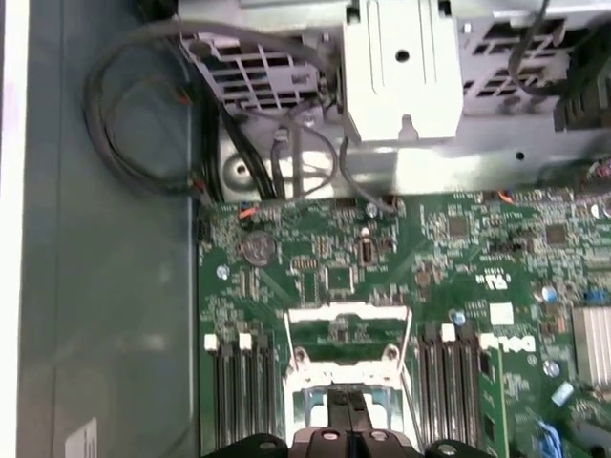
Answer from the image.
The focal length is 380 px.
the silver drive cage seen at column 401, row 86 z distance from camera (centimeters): 15.7
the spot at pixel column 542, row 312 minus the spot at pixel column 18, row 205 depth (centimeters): 11.7
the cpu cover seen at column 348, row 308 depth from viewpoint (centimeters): 18.1
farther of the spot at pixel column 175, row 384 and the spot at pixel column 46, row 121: spot at pixel column 175, row 384
